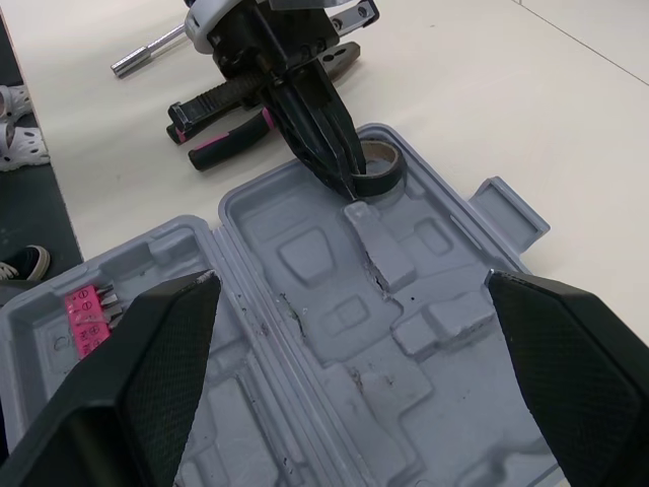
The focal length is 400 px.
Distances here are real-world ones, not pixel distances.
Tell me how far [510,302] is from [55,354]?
0.225 m

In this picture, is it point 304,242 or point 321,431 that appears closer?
point 321,431

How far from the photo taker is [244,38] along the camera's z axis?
180 millimetres

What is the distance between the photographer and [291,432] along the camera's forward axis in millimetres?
173

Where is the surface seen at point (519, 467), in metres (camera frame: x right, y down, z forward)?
(0.083, 0.094, 0.165)

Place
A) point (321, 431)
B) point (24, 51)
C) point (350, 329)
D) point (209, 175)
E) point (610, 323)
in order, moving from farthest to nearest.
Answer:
point (24, 51), point (209, 175), point (350, 329), point (321, 431), point (610, 323)

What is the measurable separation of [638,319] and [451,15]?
0.284 m

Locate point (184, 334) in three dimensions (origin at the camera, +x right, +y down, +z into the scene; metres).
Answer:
(-0.028, 0.018, 0.078)

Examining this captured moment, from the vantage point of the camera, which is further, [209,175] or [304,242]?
[209,175]

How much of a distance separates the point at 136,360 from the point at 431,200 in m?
0.201

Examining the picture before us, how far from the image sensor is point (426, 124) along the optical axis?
281 mm

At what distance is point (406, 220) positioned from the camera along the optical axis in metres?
0.228

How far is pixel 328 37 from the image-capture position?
0.619 feet

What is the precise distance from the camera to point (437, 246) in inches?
8.59

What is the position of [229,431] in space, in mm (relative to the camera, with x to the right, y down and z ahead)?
(-42, 83, 176)

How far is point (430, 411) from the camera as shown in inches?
7.10

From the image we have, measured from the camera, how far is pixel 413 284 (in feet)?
0.681

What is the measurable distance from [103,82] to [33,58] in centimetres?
8.6

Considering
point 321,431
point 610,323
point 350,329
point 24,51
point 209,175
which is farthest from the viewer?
point 24,51

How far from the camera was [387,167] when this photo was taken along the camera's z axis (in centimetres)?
24.2

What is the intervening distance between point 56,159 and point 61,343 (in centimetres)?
15.1

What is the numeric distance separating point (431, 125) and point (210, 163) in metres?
0.156

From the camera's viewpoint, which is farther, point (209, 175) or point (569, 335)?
point (209, 175)
